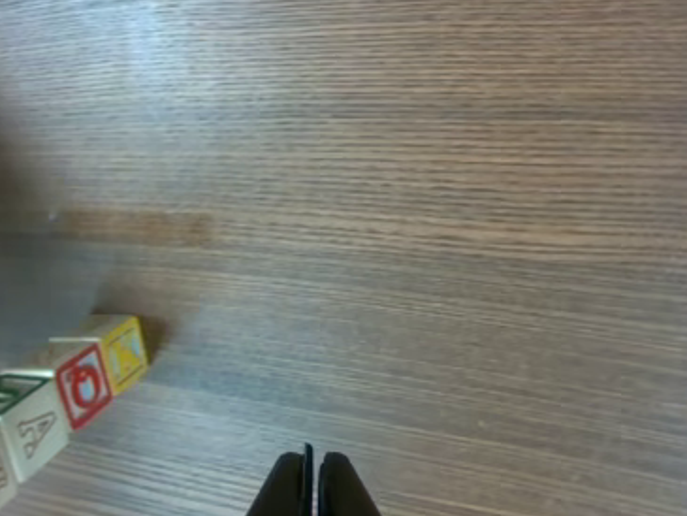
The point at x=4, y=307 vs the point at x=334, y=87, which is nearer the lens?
the point at x=334, y=87
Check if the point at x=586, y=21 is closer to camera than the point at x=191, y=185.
yes
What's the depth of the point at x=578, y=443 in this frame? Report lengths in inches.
approx. 9.9 inches
